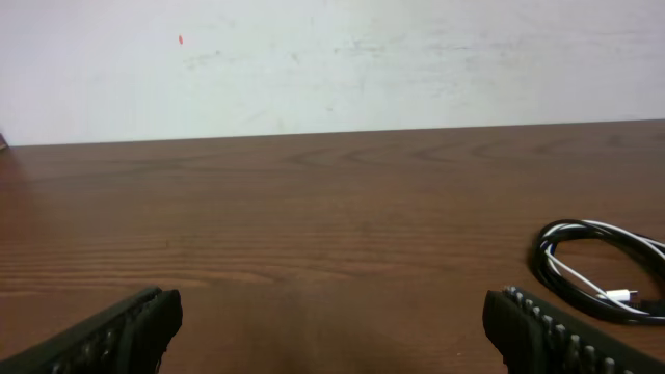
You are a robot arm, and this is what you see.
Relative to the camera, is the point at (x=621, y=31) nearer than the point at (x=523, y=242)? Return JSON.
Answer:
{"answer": false}
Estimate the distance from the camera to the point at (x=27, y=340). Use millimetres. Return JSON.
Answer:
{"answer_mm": 272}
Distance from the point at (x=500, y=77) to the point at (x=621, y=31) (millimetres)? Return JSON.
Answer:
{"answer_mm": 201}
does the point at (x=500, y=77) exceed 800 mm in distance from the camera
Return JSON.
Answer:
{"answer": false}
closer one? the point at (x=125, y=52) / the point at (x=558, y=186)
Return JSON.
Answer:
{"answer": "point at (x=558, y=186)"}
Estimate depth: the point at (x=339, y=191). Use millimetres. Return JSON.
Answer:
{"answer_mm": 451}
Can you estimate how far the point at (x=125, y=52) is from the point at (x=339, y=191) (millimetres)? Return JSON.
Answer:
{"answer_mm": 412}
